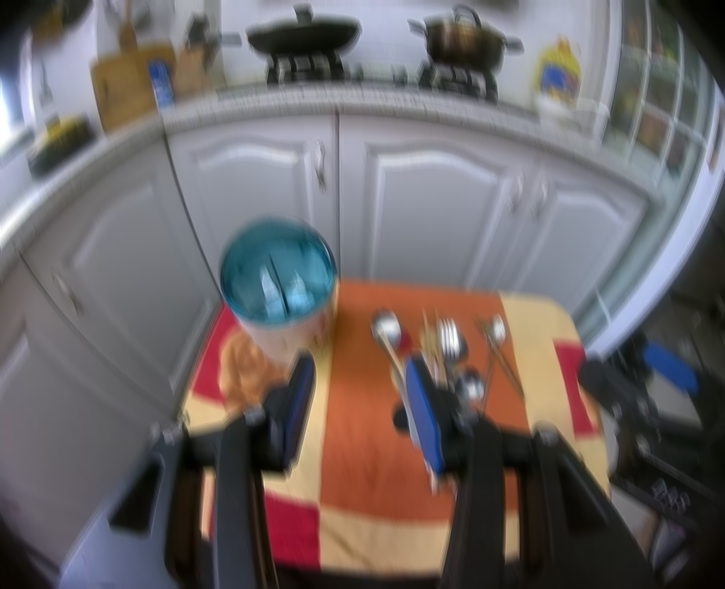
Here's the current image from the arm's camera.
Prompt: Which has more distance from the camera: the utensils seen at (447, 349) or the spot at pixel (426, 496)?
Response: the utensils seen at (447, 349)

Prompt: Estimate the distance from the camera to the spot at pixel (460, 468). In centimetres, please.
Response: roughly 6.5 centimetres

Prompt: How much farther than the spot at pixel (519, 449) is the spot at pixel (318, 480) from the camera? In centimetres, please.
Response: roughly 18.1 centimetres

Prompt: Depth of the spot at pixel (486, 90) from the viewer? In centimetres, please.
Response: roughly 59.4 centimetres

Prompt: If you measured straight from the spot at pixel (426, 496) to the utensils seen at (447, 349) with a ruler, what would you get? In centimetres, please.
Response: roughly 18.9 centimetres

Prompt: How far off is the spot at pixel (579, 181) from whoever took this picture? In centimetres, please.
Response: roughly 47.7 centimetres

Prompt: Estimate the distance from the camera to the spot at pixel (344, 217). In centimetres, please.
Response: roughly 66.4 centimetres

